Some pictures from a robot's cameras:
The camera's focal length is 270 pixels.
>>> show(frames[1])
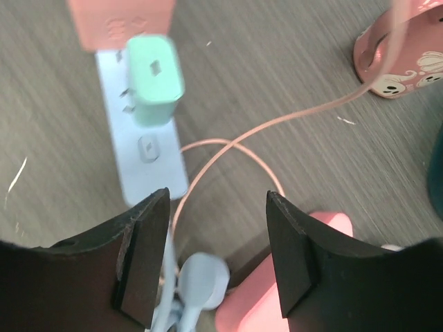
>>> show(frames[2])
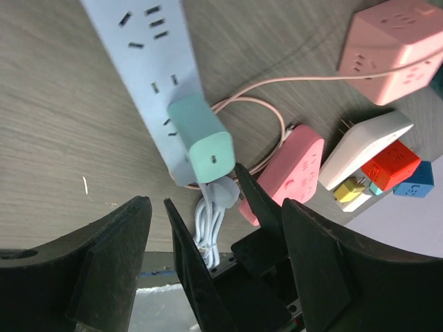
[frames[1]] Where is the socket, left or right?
Left.

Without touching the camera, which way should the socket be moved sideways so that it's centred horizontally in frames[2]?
Right.

